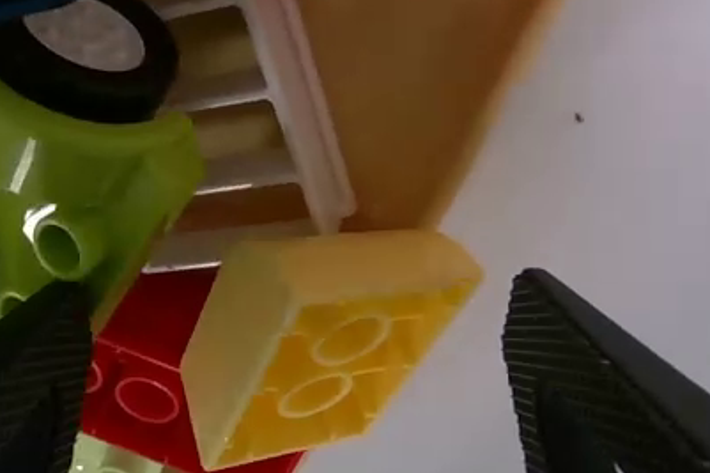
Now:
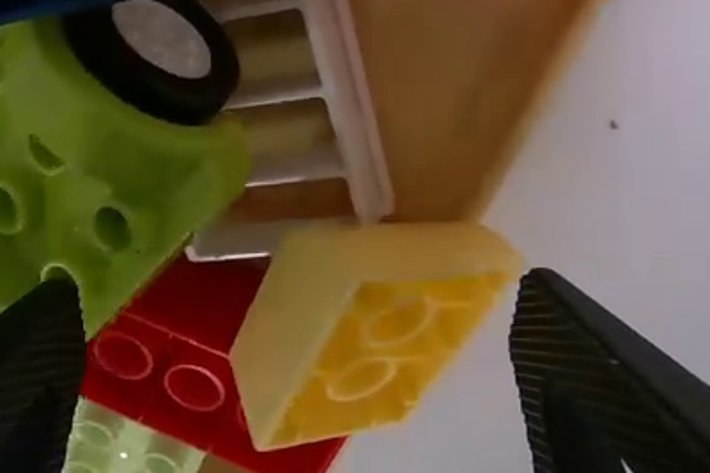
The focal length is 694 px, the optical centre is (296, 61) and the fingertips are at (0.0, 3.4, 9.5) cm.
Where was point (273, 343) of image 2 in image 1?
[217, 362]
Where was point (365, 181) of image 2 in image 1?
[320, 182]
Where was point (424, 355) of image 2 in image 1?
[383, 368]
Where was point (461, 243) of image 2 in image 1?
[415, 253]
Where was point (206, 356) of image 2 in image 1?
[156, 370]
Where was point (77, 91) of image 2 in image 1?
out of view
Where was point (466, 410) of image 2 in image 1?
[440, 415]
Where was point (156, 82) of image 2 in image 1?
[83, 82]
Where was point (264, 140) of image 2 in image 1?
[210, 142]
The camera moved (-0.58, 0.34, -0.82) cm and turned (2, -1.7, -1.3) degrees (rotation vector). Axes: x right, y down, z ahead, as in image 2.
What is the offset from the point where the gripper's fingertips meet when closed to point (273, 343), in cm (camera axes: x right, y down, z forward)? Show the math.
Match in image 1: (217, 362)
Lens distortion: small
With the camera's turn undone = (217, 362) rotated by (-2, 1.7, 1.3) degrees = (230, 389)
Shift in y = 389 - 343 = 46 px
Pixels from centre = 389 - 61 = 328 px
Depth = (focal length * move down - pixels from centre * move ahead) / shift = (694 * 0.34 - 328 * (-0.82)) / 46 = (235.96 - (-268.96)) / 46 = 504.92 / 46 = 11.0 cm
Right of the camera = (x - centre x) * depth / focal length = (273 - 296) * 11.0 / 694 = -0.4 cm
Down from the camera = (y - centre y) * depth / focal length = (343 - 61) * 11.0 / 694 = 4.5 cm
From the fingertips = (right, down, depth) - fingertips = (-0.4, 4.5, 11.0) - (0.0, 3.4, 9.5) = (-0.4, 1.1, 1.5) cm
Between the fingers? maybe
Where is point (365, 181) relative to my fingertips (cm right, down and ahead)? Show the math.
Match in image 1: (320, 182)
Lens distortion: small
With the camera's turn undone = (320, 182) rotated by (-2, 1.7, 1.3) degrees = (338, 208)
Shift in x = 338 - 365 = -27 px
Pixels from centre = 338 - 296 = 42 px
Depth = (focal length * move right - pixels from centre * move ahead) / shift = (694 * (-0.58) - 42 * (-0.82)) / (-27) = (-402.52 - (-34.44)) / (-27) = -368.08 / (-27) = 13.6 cm
Right of the camera = (x - centre x) * depth / focal length = (365 - 296) * 13.6 / 694 = 1.4 cm
Down from the camera = (y - centre y) * depth / focal length = (181 - 61) * 13.6 / 694 = 2.4 cm
From the fingertips = (right, down, depth) - fingertips = (1.4, 2.4, 13.6) - (0.0, 3.4, 9.5) = (1.4, -1.0, 4.1) cm
Between the fingers? no
